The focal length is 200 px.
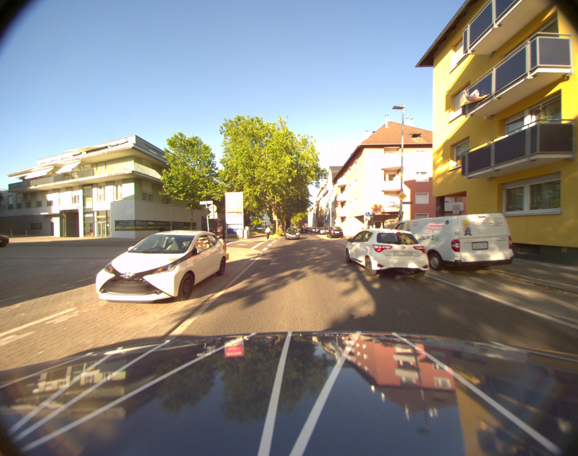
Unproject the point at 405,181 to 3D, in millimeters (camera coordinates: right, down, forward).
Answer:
(14636, -6215, 25657)

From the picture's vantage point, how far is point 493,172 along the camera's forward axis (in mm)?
7961

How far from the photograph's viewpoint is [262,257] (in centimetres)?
1156

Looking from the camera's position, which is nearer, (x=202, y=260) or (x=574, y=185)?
(x=202, y=260)

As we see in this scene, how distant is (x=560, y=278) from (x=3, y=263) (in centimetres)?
2138

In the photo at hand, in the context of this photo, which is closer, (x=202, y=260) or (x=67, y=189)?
(x=202, y=260)

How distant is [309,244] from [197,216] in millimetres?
33338

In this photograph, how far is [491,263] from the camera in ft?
20.1

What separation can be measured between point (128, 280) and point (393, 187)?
27041 mm

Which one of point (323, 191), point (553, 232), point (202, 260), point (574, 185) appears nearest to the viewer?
point (202, 260)

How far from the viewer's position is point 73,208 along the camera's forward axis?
31768mm

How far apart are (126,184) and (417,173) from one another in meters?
38.1

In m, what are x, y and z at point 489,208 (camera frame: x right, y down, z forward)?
(9.24, -0.99, 9.41)

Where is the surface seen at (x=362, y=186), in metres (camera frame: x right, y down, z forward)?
(9.54, -5.74, 26.92)

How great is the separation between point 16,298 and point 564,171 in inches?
637

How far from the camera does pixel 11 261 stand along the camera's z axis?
385 inches

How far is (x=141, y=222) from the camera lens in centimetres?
2799

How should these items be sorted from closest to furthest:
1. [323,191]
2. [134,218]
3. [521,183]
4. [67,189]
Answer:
[521,183]
[134,218]
[67,189]
[323,191]

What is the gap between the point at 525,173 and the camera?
7.97 metres

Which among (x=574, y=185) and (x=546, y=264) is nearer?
(x=574, y=185)

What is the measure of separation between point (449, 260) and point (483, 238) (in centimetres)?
109

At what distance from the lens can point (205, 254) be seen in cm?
573

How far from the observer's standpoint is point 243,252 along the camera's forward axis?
1374 cm
